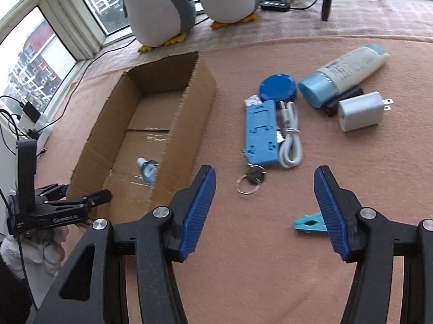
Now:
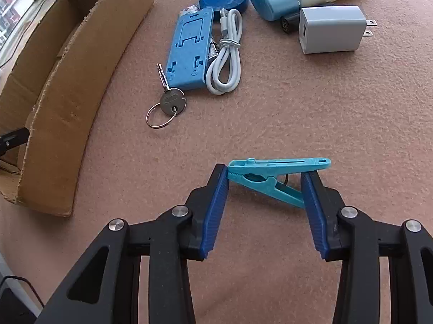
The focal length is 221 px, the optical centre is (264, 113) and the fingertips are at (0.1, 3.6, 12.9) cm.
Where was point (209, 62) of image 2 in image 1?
[279, 145]
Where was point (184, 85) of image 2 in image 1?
[263, 163]
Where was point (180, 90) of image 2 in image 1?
[261, 167]
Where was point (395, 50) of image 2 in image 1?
[408, 115]
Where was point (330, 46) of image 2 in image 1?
[361, 124]
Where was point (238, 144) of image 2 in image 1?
[307, 201]
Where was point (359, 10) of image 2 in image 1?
[379, 95]
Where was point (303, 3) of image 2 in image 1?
[339, 91]
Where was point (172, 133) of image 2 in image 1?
[258, 197]
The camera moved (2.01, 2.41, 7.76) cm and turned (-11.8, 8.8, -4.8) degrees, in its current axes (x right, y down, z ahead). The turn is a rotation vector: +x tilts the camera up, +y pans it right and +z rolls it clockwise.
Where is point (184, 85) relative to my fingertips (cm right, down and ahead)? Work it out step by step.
In image 1: (263, 163)
Lens distortion: too large to triangulate
Depth: about 15.4 cm
Right of the camera: about -5.9 cm
Down from the camera: about -2.0 cm
From the fingertips = (right, down, depth) - fingertips = (-5.9, -2.0, 15.4) - (0.1, 3.6, 12.9) = (-6.0, -5.6, 2.5) cm
Would the fingertips close on that exact spot? no
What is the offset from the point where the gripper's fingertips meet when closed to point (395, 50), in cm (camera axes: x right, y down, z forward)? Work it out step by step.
In image 1: (408, 115)
Lens distortion: too large to triangulate
Depth: about 16.8 cm
Right of the camera: about 11.9 cm
Down from the camera: about -5.7 cm
From the fingertips = (right, down, depth) - fingertips = (11.9, -5.7, 16.8) - (0.1, 3.6, 12.9) = (11.8, -9.3, 3.9) cm
Would the fingertips close on that exact spot? no
